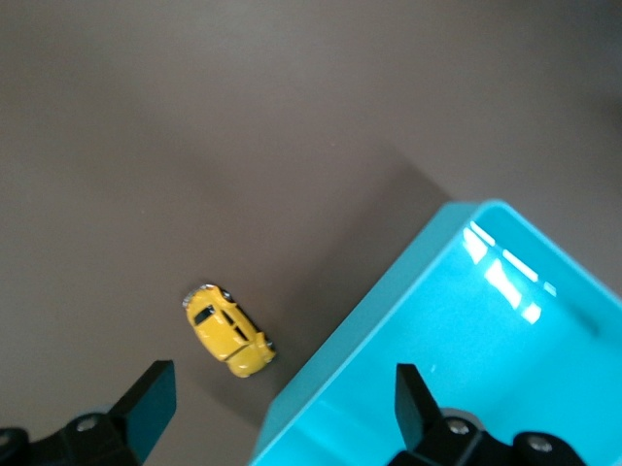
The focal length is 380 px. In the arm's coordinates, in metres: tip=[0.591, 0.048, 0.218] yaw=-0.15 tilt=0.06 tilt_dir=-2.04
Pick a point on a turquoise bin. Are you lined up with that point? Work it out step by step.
Turquoise bin: pixel (508, 330)
Where the gripper would land: (304, 255)
Offset right in the picture ≈ 0.217 m
Offset up in the picture ≈ -0.084 m
Picture right, in the arm's axes = (cos(yaw), sin(yaw)) = (cos(-0.15), sin(-0.15)) = (0.989, -0.149)
Picture up, in the arm's axes = (-sin(yaw), cos(yaw)) = (0.149, 0.989)
Move = offset right * picture right + offset up * picture up = 0.217 * (0.989, -0.149) + (-0.084) * (0.149, 0.989) = (0.202, -0.115) m
Target = tip + move = (0.591, 0.048) + (0.202, -0.115) = (0.793, -0.067) m
Length of the move = sqrt(0.202^2 + (-0.115)^2) = 0.232 m
Lined up (within 0.02 m)? 0.232 >= 0.02, so no
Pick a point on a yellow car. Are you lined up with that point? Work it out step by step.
Yellow car: pixel (224, 329)
Where the gripper would land: (304, 255)
Offset right in the picture ≈ -0.080 m
Offset up in the picture ≈ -0.068 m
Picture right, in the arm's axes = (cos(yaw), sin(yaw)) = (cos(-0.15), sin(-0.15)) = (0.989, -0.149)
Picture up, in the arm's axes = (-sin(yaw), cos(yaw)) = (0.149, 0.989)
Move = offset right * picture right + offset up * picture up = -0.080 * (0.989, -0.149) + (-0.068) * (0.149, 0.989) = (-0.089, -0.055) m
Target = tip + move = (0.591, 0.048) + (-0.089, -0.055) = (0.502, -0.007) m
Length of the move = sqrt((-0.089)^2 + (-0.055)^2) = 0.105 m
Lined up (within 0.02 m)? 0.105 >= 0.02, so no
